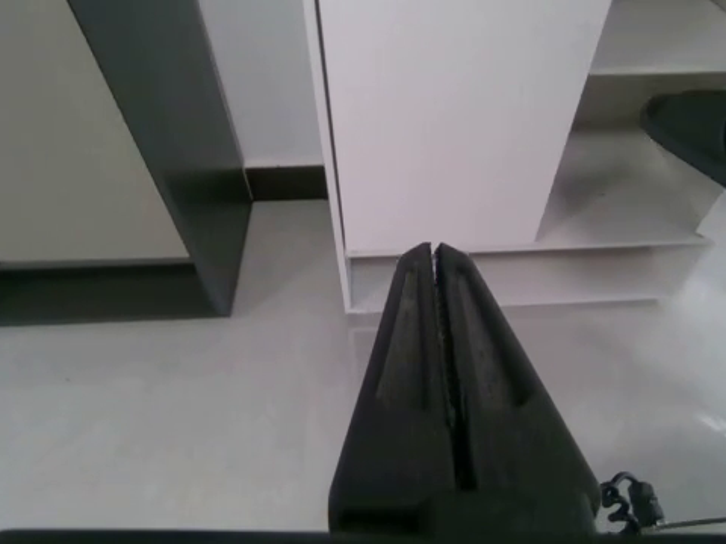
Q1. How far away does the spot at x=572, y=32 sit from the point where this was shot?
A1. 42.7 cm

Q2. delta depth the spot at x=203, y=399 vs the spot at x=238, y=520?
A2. 10.2 cm

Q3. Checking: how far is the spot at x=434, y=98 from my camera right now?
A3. 47.3 cm

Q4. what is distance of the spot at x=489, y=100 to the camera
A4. 47.6 cm

